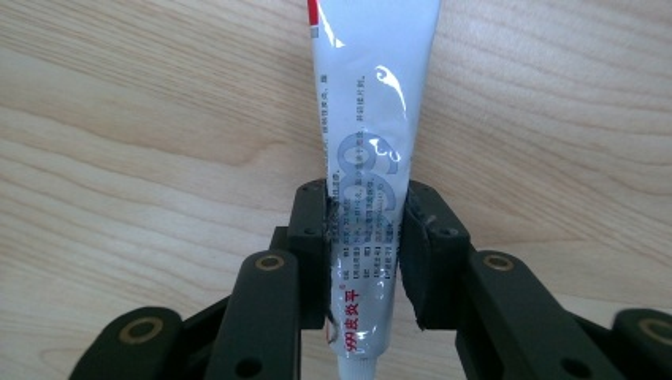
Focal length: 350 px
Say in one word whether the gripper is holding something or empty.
Holding
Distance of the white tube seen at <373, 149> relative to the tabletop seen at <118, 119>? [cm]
Approximately 8.9 cm
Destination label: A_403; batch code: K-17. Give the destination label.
A_403
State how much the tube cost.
Can't tell from the photo.
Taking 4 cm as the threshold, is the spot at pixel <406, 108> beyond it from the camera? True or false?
True
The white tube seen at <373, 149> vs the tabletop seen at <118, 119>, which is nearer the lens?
The white tube
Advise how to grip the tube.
Gently, to avoid squeezing out its contents.
